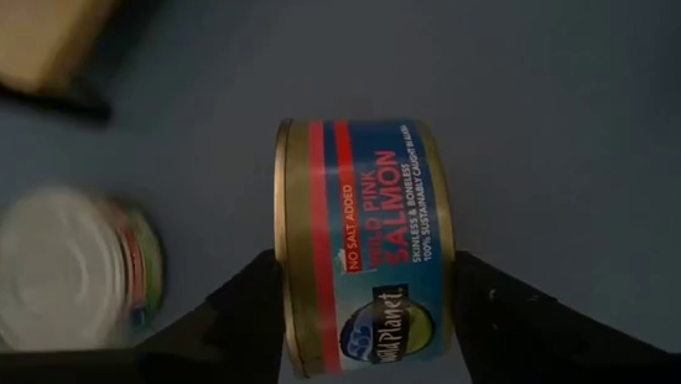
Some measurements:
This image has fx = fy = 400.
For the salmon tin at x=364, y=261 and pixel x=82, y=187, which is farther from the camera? Pixel x=82, y=187.
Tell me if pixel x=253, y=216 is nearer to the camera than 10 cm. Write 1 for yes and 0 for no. 0
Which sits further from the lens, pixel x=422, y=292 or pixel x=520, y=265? Pixel x=520, y=265.
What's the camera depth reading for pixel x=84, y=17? 17.2 cm.
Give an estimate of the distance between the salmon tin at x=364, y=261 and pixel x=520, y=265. 11.0 cm.
